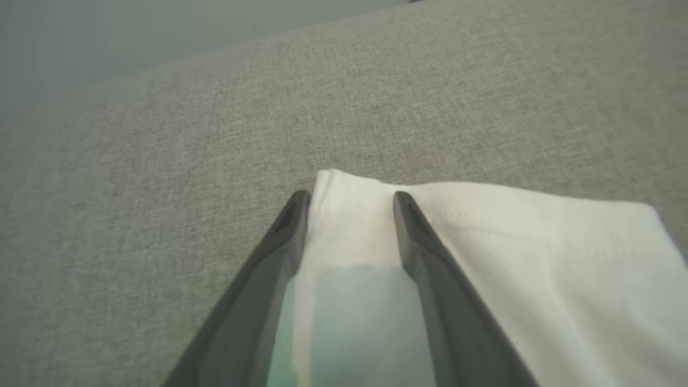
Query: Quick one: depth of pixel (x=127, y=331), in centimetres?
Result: ~8.7 centimetres.
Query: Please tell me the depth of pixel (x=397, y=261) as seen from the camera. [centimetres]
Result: ~8.7 centimetres.
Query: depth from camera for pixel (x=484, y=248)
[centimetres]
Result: ~8.4 centimetres.
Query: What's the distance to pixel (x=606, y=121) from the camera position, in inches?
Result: ~4.0 inches.
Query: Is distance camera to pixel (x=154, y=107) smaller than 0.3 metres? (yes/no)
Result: Yes.
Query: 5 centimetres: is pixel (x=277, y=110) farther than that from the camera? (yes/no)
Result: Yes.
